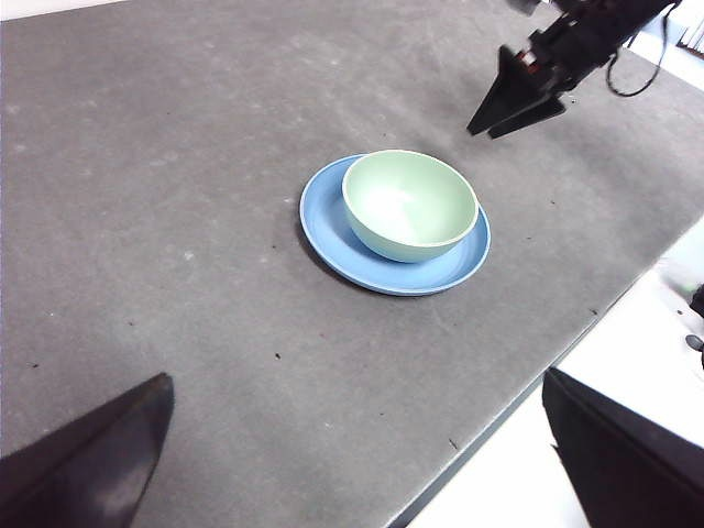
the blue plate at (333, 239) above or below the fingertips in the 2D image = above
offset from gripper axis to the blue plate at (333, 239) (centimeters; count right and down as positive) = (-2.8, 8.2)
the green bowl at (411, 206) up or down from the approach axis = down
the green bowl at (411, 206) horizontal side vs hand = right
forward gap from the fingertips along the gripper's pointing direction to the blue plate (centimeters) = 37.8
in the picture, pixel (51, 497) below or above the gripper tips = below
